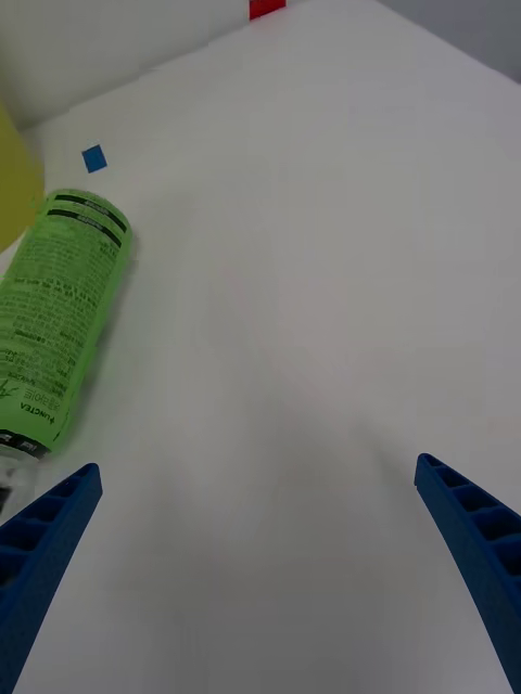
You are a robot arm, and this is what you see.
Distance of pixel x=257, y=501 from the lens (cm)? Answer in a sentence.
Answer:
In camera coordinates, pixel x=257, y=501 has a depth of 22.0 cm.
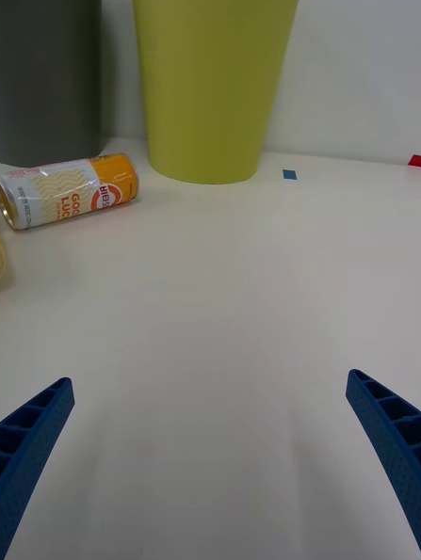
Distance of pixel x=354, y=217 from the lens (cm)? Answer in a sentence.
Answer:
In camera coordinates, pixel x=354, y=217 has a depth of 44.2 cm.
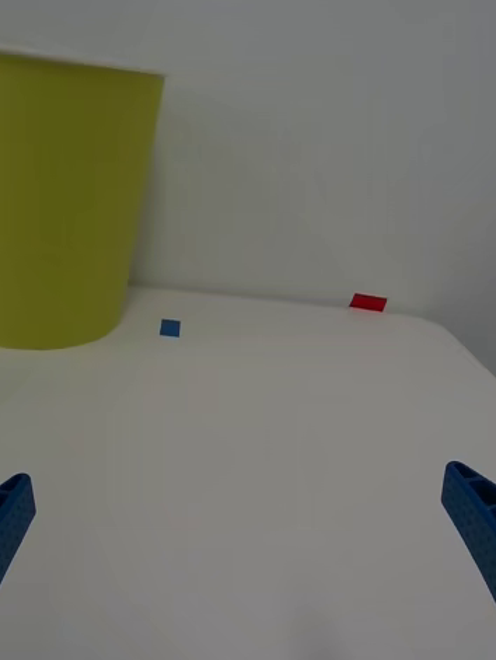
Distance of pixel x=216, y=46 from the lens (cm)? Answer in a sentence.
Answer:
In camera coordinates, pixel x=216, y=46 has a depth of 53.2 cm.
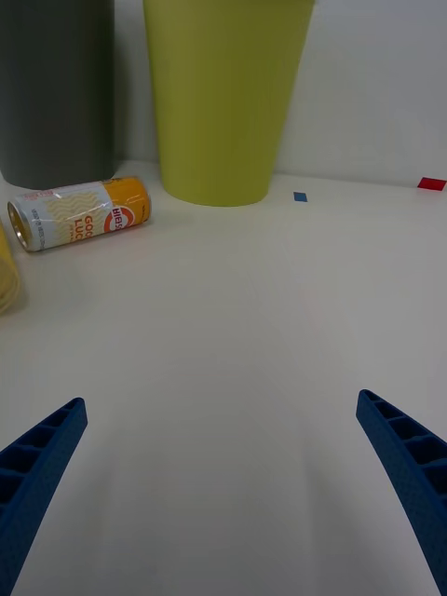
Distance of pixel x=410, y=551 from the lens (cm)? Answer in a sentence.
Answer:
In camera coordinates, pixel x=410, y=551 has a depth of 16.8 cm.
